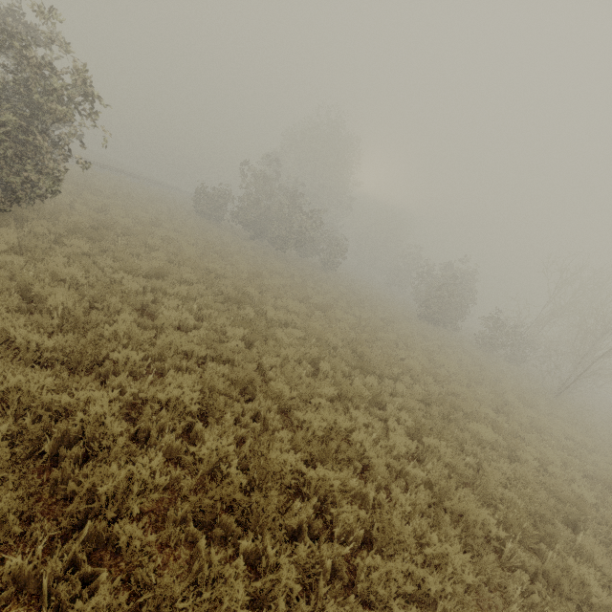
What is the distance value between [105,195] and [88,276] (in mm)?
14703

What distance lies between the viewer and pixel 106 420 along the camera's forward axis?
3.88 meters

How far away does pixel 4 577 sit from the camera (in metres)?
2.48

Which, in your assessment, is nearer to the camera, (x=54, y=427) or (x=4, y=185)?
(x=54, y=427)

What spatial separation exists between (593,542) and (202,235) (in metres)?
20.3

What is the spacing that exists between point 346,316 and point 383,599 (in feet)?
43.2

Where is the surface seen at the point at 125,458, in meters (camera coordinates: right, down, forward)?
(-2.14, 1.81, 3.63)

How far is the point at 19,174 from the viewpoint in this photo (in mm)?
8555

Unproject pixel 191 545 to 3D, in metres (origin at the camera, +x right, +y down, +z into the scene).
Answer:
(-1.28, 2.69, 3.44)

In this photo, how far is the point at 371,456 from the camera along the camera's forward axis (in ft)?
18.7

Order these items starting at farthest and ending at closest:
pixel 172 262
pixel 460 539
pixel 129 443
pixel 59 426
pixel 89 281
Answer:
pixel 172 262, pixel 89 281, pixel 460 539, pixel 129 443, pixel 59 426

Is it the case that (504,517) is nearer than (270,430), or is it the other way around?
(270,430)

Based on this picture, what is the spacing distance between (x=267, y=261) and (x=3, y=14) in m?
15.2

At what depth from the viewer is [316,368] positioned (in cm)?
932

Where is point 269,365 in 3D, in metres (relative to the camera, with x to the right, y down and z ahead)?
(-0.91, 1.48, 7.60)

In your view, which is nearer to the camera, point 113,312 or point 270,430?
point 270,430

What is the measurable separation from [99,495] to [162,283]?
677 cm

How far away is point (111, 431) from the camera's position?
396cm

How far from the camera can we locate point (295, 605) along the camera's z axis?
3086mm

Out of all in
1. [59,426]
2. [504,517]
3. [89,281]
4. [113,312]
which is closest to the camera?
[59,426]

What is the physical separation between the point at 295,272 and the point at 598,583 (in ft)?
60.0

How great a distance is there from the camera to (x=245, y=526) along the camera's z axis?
3898 mm

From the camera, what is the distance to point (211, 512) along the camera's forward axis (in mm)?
3572
